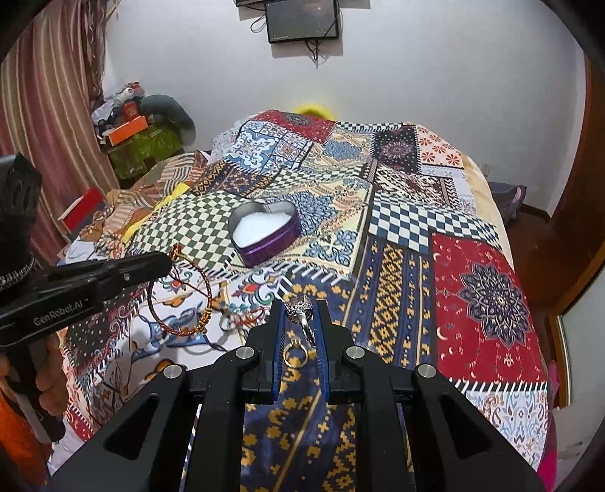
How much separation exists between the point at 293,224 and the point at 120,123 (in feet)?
5.166

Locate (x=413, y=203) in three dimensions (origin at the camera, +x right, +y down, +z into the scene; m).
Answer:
(0.192, -0.076, 0.340)

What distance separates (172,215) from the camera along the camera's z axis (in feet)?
1.274

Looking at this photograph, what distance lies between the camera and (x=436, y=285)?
0.715ft

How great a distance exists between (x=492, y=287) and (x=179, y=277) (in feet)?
1.326

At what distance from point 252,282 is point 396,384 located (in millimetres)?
188

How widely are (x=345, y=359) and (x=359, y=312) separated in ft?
0.411

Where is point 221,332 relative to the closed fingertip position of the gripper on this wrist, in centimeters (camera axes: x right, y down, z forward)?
(-6.6, 3.6, 6.2)

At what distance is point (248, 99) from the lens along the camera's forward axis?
125.9 centimetres

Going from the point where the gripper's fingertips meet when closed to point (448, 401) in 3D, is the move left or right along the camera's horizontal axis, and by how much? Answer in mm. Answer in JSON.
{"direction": "right", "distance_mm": 45}

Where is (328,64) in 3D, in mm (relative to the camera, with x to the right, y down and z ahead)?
(186, -1050, 1002)

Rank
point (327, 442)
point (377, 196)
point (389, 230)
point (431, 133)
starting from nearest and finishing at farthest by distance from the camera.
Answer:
point (327, 442), point (389, 230), point (377, 196), point (431, 133)

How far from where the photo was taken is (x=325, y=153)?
606 mm

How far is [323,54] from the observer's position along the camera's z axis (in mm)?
962

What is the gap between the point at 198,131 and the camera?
1.490m

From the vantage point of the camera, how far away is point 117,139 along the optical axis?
3.434ft

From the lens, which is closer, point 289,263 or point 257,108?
point 289,263

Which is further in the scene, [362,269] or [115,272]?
[362,269]

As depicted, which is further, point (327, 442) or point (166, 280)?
point (166, 280)

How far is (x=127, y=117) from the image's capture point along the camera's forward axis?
1015mm

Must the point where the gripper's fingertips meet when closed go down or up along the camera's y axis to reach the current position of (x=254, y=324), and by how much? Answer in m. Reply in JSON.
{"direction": "down", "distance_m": 0.028}

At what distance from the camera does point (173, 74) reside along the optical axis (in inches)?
45.29

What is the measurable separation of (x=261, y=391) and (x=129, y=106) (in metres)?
1.683

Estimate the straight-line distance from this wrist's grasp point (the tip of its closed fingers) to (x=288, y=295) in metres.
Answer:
0.088

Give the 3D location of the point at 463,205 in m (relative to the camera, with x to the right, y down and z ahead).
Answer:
(0.369, -0.098, 0.407)

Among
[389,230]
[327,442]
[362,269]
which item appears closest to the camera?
[327,442]

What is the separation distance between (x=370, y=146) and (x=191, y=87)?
1.390 m
